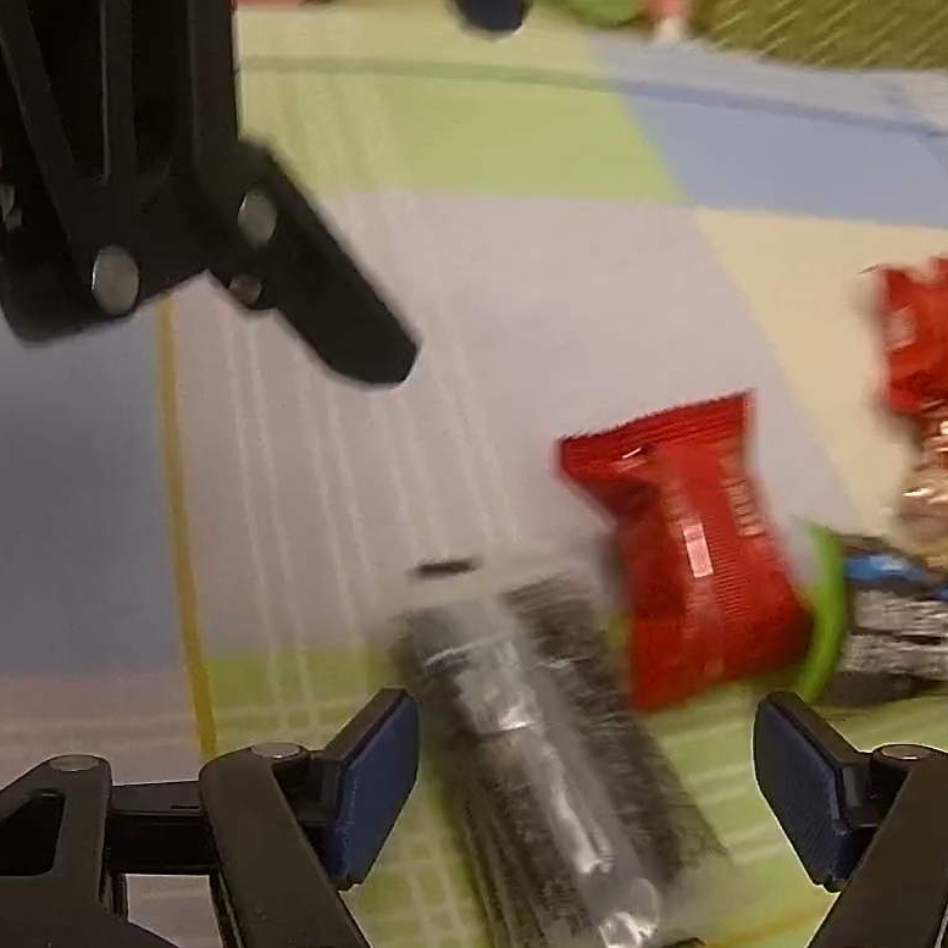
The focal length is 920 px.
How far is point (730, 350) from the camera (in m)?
0.261
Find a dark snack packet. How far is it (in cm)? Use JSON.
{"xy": [904, 630], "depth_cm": 18.9}
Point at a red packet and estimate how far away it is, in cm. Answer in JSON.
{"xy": [714, 608], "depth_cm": 18.1}
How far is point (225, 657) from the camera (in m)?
0.164
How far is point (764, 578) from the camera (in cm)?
18.5
